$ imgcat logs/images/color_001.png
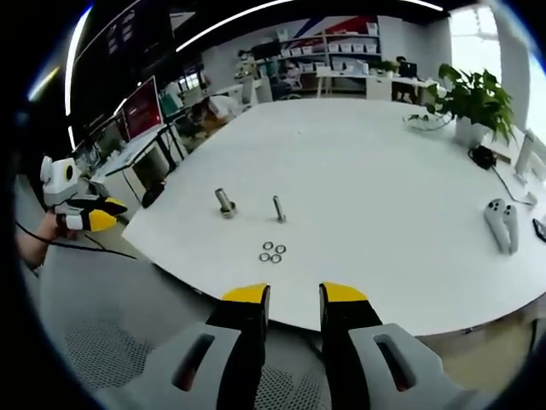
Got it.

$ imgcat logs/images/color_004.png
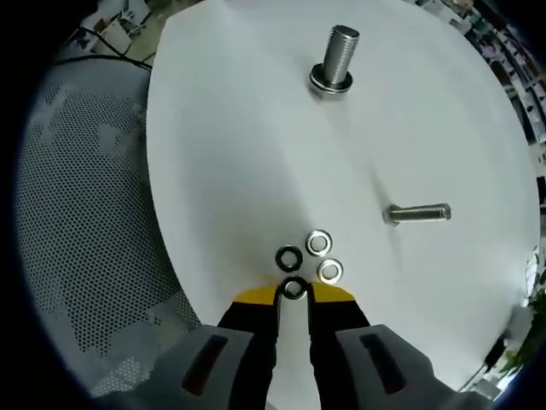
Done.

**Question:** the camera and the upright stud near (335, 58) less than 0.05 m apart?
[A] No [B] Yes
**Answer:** A

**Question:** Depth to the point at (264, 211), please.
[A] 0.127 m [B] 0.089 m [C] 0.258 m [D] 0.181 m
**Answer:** A

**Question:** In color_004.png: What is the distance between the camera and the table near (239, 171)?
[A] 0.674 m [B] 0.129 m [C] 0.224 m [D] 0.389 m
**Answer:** B

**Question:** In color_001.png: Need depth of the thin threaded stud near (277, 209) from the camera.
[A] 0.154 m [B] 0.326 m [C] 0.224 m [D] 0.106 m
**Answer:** B

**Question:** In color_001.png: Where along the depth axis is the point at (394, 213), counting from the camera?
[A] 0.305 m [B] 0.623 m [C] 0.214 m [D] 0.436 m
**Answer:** A

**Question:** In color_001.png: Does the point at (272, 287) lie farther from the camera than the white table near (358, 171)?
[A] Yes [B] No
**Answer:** B

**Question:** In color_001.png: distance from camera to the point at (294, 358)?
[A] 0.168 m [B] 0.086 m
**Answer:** A

